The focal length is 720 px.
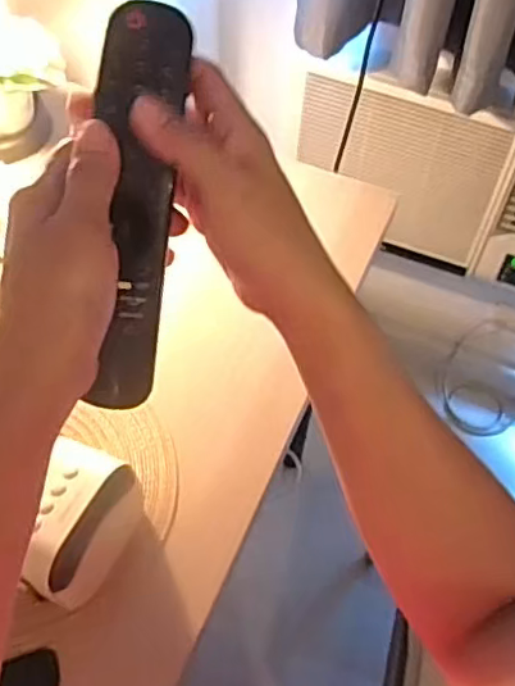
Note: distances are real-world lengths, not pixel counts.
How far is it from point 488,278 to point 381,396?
3.171 feet

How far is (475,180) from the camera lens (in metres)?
1.117

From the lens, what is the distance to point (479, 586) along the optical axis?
0.359m

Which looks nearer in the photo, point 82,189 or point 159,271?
point 82,189

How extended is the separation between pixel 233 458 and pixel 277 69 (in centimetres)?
72.9

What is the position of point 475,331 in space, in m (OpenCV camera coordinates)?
(0.443, -0.024, 1.435)

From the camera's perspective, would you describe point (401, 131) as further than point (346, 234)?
Yes

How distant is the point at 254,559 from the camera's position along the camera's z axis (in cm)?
119.7

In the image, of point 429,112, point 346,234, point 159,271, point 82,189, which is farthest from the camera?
point 429,112

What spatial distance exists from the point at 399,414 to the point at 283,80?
0.918 meters

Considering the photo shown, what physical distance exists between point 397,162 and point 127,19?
2.839ft

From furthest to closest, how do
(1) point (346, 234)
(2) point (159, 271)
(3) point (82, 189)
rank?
(1) point (346, 234), (2) point (159, 271), (3) point (82, 189)

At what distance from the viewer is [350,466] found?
37.3 cm

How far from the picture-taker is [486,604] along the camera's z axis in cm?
36.1

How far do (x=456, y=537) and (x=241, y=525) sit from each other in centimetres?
30.9

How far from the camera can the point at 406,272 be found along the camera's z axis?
1295 millimetres

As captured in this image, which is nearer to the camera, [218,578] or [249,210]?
[249,210]

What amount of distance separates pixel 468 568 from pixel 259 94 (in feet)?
3.279

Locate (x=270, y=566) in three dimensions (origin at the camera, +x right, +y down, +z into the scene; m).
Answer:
(0.023, 0.361, 1.171)

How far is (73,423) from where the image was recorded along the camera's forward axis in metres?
0.696

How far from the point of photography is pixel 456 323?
1.440m

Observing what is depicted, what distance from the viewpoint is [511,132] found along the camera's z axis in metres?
1.037

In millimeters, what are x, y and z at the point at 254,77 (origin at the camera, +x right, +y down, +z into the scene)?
(-4, -441, 1190)
